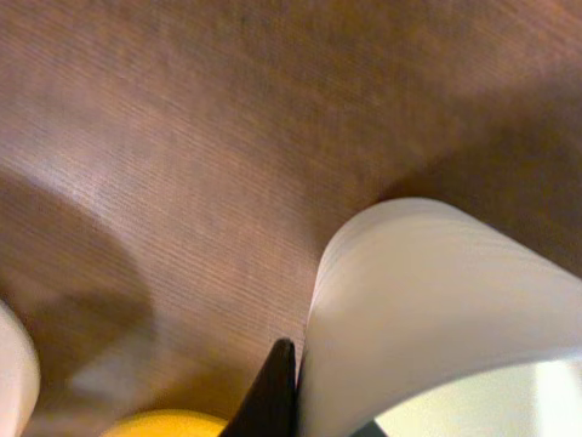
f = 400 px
The depth of pixel (x=195, y=391) is 0.173 m.
The depth of pixel (x=83, y=301) is 0.162 m.
The depth of pixel (x=93, y=208) is 0.145 m.
The depth of pixel (x=552, y=123) is 0.117 m.
The depth of pixel (x=55, y=413) is 0.188 m.
The depth of pixel (x=275, y=317) is 0.154 m.
